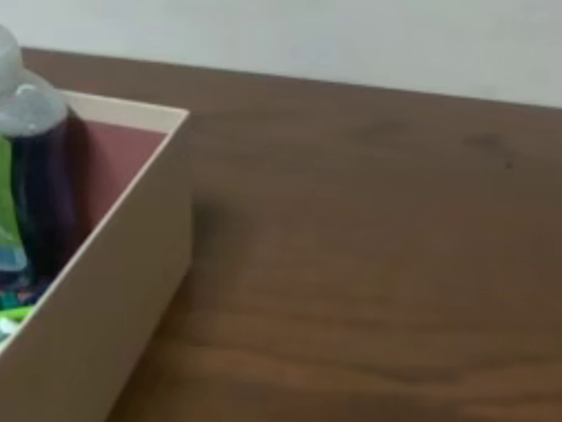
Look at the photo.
Give me the depth of the point at [514, 218]. [centimetres] Answer: 45.3
Depth-wise, the point at [292, 272] or the point at [505, 372]: which comes first? Answer: point at [505, 372]
What is the direct line distance between the point at [434, 185] and the point at [505, 372], in centimetres? Answer: 16.9
Tell me how far into the scene the point at [158, 387] sits, measured from the camera. [centimetres] Answer: 32.6
I'm checking: the point at [434, 185] further than 100 centimeters from the camera? Answer: no
Report the point-to-point distance between the point at [514, 218] and the point at [147, 369]. [centimetres] Answer: 25.0
Give the 3D distance separating the point at [158, 387] and the point at [292, 272]. [centimetres] Answer: 10.4
What's the depth of the point at [245, 332] in this frame, in centimetres? Answer: 35.7
